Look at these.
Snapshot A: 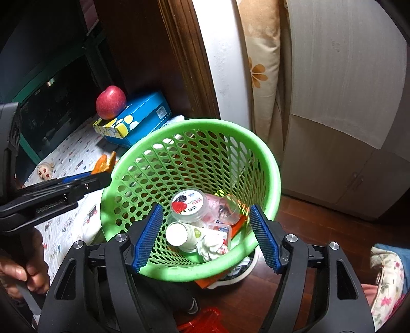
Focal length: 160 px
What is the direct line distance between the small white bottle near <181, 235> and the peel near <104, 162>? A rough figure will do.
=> 215 mm
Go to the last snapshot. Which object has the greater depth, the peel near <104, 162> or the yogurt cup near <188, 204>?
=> the yogurt cup
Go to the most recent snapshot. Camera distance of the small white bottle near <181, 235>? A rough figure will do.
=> 302 mm
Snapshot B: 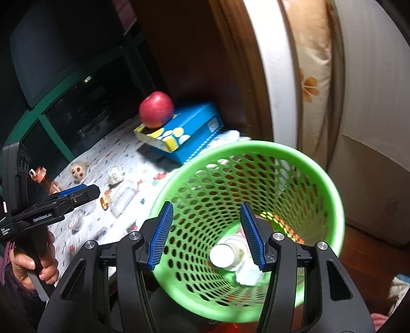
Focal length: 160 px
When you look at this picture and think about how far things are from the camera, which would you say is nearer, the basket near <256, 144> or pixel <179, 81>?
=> the basket near <256, 144>
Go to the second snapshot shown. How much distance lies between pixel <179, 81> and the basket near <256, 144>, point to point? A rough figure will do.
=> 307 mm
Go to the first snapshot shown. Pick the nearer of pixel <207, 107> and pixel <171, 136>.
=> pixel <171, 136>
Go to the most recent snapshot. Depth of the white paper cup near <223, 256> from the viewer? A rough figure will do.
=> 280 mm
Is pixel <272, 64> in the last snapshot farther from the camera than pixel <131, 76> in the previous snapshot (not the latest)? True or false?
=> false
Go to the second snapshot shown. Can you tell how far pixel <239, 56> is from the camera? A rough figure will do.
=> 243 mm
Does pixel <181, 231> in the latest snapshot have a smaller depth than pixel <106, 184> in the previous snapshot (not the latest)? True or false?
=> false
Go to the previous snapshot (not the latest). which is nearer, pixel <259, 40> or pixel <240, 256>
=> pixel <240, 256>
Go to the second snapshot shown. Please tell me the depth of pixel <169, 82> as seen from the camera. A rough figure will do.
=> 448 mm
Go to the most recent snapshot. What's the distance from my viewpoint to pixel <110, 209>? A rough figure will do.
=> 365 mm
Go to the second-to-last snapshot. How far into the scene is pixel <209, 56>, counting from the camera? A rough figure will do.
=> 365 mm
